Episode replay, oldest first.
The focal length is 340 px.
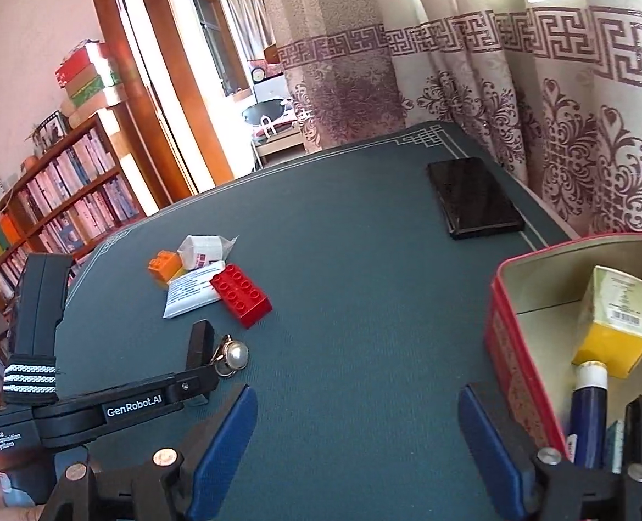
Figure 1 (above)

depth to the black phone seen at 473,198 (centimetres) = 33.5
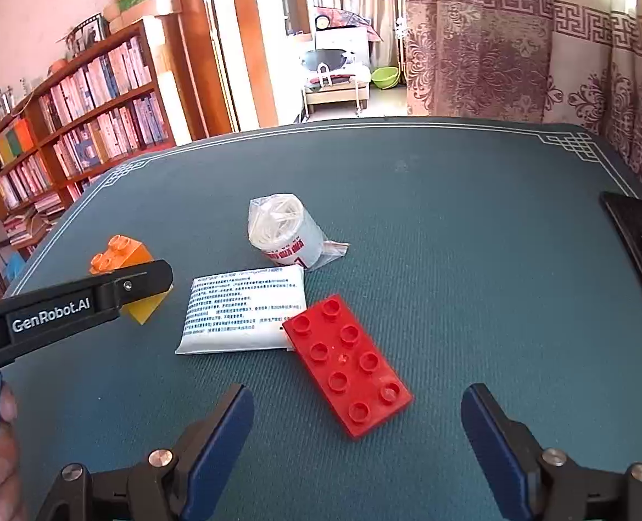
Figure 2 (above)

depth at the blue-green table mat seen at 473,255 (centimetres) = 21.2
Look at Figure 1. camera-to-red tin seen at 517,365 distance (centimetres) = 14.3
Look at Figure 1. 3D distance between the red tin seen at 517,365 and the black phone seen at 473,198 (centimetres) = 23.6
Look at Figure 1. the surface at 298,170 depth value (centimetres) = 55.5
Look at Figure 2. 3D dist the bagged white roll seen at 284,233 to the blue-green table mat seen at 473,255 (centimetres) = 12.5
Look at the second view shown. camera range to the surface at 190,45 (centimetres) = 108.6
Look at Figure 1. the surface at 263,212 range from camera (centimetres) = 47.3
